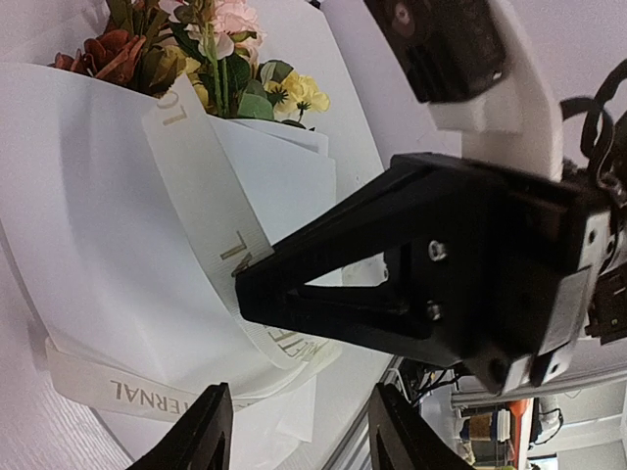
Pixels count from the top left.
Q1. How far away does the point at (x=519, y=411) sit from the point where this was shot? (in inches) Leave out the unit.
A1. 30.4

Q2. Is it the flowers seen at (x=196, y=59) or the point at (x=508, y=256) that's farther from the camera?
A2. flowers seen at (x=196, y=59)

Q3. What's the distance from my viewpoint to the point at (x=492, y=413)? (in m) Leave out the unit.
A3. 0.689

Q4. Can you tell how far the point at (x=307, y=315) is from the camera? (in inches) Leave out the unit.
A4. 4.1

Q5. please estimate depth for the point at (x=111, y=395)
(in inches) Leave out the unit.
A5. 5.8

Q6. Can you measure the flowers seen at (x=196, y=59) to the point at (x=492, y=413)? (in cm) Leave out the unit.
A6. 96.4

